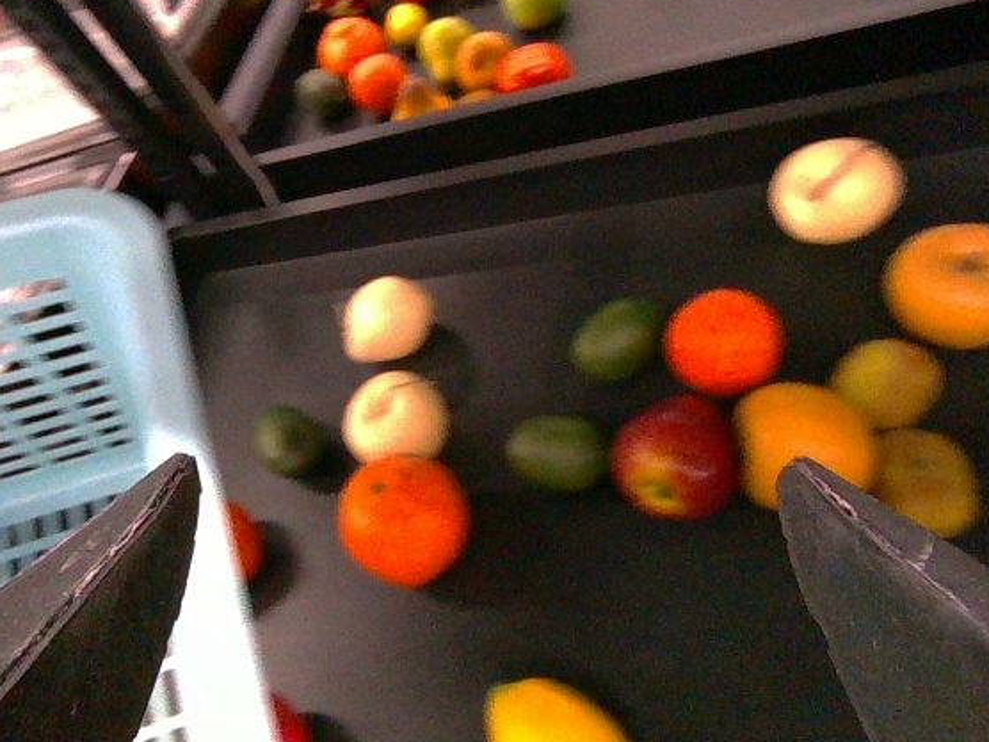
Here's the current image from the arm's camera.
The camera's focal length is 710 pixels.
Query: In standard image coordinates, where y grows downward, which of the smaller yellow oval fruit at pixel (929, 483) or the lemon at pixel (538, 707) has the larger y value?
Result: the lemon
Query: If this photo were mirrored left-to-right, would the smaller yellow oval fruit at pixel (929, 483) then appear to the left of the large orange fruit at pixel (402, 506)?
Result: yes
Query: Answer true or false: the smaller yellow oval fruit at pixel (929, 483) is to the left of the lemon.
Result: false
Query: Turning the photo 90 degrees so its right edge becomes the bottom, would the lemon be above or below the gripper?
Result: below
